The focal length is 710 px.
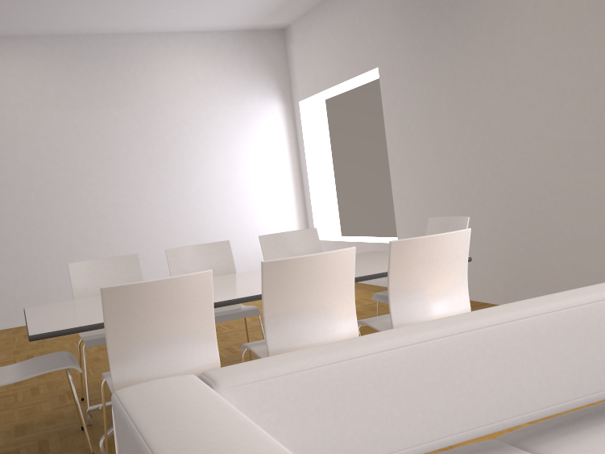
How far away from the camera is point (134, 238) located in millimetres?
9317

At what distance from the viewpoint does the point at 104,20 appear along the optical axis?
28.1ft

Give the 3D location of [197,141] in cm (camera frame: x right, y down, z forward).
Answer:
(-140, -114, 964)

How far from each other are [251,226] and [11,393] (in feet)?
16.4

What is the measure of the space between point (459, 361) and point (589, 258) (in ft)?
13.2

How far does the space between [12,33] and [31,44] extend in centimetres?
26

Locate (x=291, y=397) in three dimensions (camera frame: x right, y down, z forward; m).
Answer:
(-0.02, 0.35, 1.48)

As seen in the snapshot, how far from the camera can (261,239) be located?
5342 mm

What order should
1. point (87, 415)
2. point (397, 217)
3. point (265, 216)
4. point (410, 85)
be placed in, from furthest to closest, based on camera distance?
point (265, 216), point (397, 217), point (410, 85), point (87, 415)

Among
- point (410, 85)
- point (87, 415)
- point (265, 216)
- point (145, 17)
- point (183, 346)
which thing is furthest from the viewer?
point (265, 216)

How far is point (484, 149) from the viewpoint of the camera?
20.5 ft

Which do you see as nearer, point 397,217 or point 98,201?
point 397,217

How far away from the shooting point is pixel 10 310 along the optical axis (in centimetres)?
877

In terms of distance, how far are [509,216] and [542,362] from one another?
4506 millimetres

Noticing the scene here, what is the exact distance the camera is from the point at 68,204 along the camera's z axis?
902 cm

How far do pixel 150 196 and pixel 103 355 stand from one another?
3447 millimetres

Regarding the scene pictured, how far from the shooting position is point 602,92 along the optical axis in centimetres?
494

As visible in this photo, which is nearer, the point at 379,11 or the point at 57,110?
the point at 379,11

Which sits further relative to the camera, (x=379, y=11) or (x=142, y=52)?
(x=142, y=52)

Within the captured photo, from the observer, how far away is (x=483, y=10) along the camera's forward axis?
19.7 feet

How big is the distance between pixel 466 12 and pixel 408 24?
0.97 m

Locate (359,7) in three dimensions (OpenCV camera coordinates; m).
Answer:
(0.64, -2.44, 8.00)

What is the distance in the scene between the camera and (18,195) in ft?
28.9
